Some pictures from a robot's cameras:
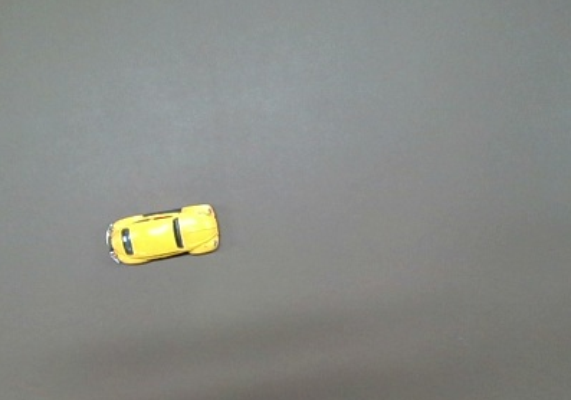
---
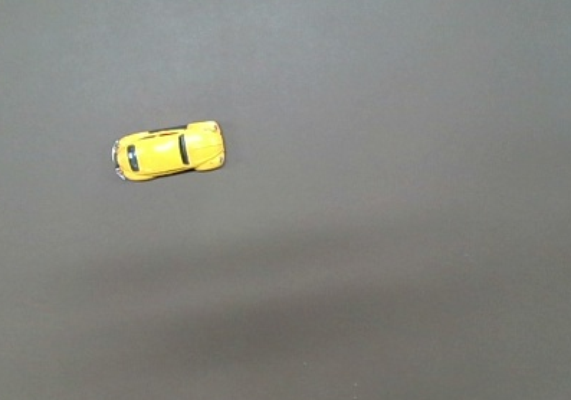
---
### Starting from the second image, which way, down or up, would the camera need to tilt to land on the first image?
up

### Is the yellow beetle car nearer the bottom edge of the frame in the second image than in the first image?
no

